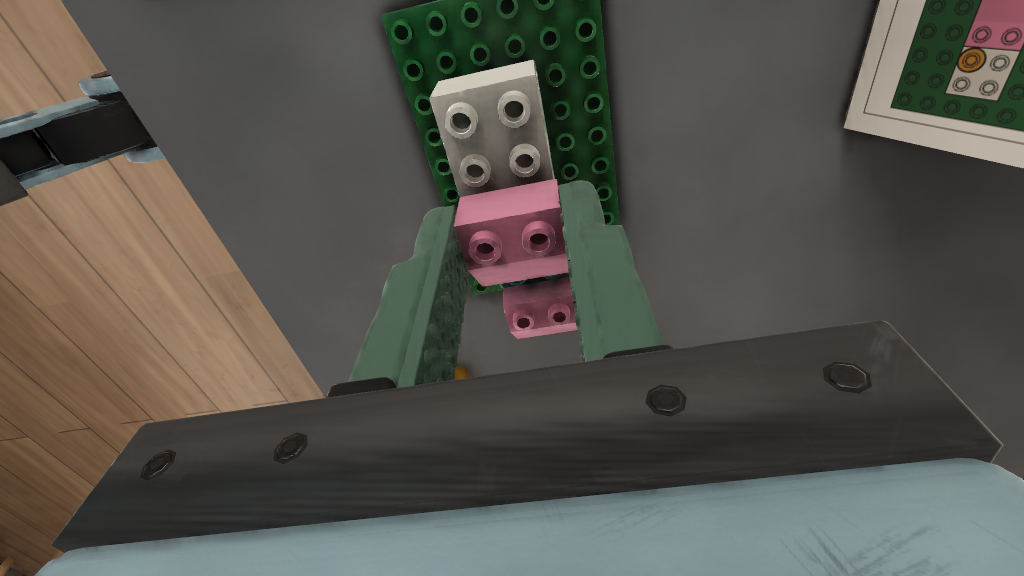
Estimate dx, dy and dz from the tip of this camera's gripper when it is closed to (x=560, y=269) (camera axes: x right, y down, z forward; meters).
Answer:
(0.016, 0.015, 0.007)

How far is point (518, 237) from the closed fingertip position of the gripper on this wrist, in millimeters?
12

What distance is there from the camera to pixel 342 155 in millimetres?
257

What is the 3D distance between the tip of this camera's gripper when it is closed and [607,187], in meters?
0.120

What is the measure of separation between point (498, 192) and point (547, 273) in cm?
3.2

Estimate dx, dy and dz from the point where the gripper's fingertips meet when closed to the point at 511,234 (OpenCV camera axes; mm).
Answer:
(0, 5, -11)

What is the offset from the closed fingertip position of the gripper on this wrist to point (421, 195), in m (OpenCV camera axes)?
(-0.051, -0.032, 0.119)

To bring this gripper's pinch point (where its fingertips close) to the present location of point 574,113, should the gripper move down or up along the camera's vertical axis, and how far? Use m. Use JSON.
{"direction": "up", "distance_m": 0.065}

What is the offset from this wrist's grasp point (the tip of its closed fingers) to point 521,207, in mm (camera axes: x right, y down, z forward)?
(3, -3, -12)

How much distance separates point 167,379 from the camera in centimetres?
145.1

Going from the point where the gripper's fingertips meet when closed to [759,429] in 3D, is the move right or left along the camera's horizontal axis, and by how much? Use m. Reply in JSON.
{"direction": "right", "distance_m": 0.027}

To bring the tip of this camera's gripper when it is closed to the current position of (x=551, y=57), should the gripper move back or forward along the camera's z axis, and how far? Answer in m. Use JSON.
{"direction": "forward", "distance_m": 0.070}

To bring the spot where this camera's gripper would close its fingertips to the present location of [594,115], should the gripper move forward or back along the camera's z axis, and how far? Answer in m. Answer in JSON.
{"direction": "forward", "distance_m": 0.085}

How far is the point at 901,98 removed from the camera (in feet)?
0.703

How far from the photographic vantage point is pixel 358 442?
0.064 meters

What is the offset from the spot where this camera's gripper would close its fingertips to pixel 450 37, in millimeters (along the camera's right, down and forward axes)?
(-28, -93, 65)

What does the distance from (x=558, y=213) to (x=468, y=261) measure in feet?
0.103

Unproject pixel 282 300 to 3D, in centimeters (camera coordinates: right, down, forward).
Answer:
(-15.2, 0.8, 31.7)

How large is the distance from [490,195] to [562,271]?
3.5 centimetres

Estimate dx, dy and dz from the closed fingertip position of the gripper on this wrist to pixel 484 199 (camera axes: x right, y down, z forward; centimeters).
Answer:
(-0.9, -0.7, -0.2)
